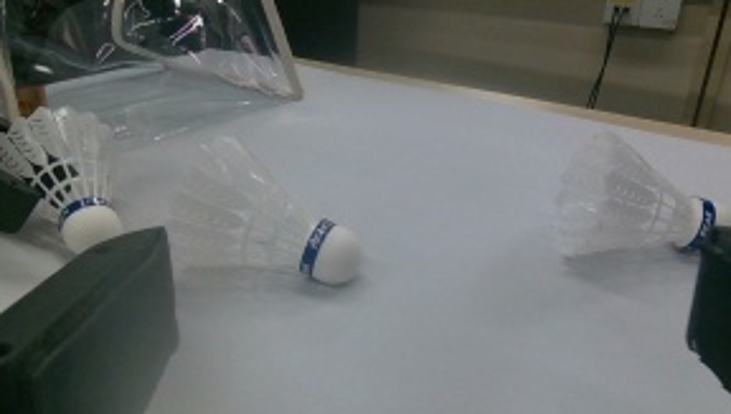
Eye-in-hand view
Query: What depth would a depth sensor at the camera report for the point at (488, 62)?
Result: 1582 mm
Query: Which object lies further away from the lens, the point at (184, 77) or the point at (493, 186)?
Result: the point at (184, 77)
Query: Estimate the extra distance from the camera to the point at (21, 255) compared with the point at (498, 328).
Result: 57 mm
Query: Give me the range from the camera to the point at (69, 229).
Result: 256 mm
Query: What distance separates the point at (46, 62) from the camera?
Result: 363 mm
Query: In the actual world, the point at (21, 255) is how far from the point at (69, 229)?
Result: 40 mm
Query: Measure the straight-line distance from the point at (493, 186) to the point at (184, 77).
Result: 262 mm
